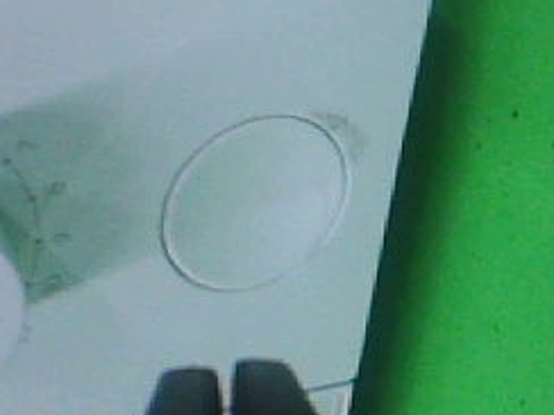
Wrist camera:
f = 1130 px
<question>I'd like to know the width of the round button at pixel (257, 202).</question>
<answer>Somewhere near 3.4 cm.</answer>
